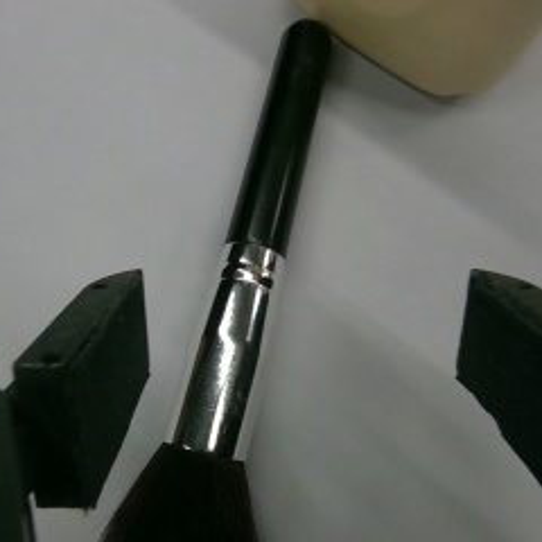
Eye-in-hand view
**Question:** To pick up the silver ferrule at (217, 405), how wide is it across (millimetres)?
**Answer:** It measures about 16 mm.

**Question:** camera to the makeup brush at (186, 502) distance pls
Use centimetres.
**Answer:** Its depth is about 10.2 cm.

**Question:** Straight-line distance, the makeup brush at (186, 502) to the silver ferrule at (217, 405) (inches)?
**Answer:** Just about 0.8 in.

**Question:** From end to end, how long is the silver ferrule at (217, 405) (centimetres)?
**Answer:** It's 5.0 cm long.

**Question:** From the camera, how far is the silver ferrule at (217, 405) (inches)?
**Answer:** Maybe 4.4 in.

